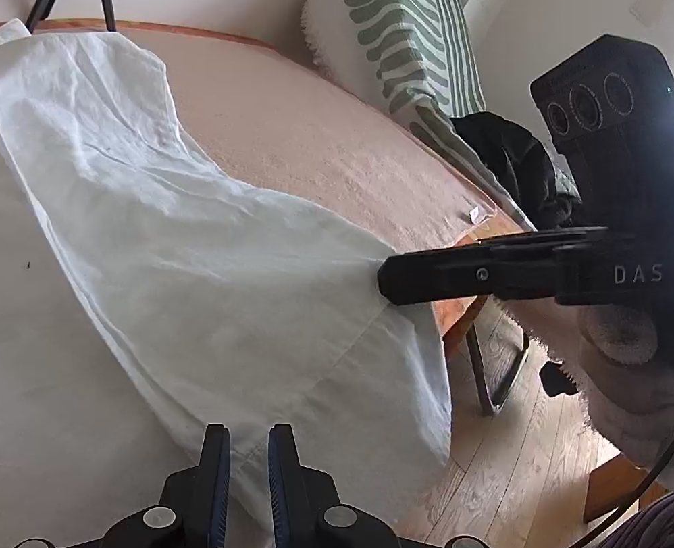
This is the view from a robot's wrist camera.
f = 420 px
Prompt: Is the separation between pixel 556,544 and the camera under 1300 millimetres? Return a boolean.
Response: True

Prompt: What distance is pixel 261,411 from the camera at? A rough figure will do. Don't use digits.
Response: One hundred thirty-three millimetres

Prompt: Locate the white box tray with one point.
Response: No white box tray visible

